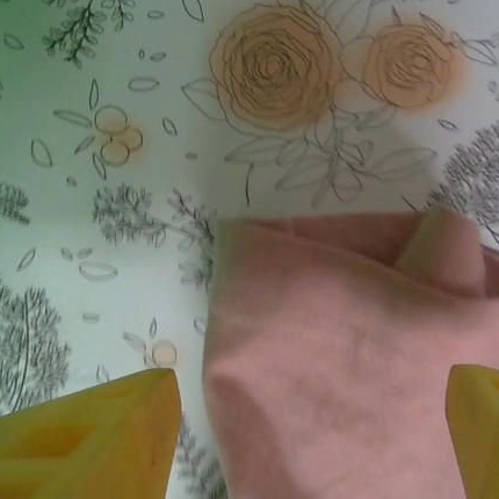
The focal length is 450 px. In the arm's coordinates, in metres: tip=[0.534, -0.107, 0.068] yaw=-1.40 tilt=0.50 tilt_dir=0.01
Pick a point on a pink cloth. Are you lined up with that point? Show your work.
Pink cloth: at (342, 319)
Spot straight below the gripper: (303, 350)
Offset right in the image ≈ 0.011 m
Offset up in the image ≈ 0.008 m
Image right, in the arm's axes = (cos(yaw), sin(yaw)) = (cos(-1.40), sin(-1.40)) = (0.170, -0.985)
Image up, in the arm's axes = (-sin(yaw), cos(yaw)) = (0.985, 0.170)
Move = offset right × image right + offset up × image up = 0.011 × (0.170, -0.985) + 0.008 × (0.985, 0.170) = (0.010, -0.009) m
New position = tip + move = (0.534, -0.107) + (0.010, -0.009) = (0.544, -0.116) m
Length of the move = √(0.010² + (-0.009)²) = 0.013 m
Lined up (within 0.02 m)? 0.013 < 0.02, so yes
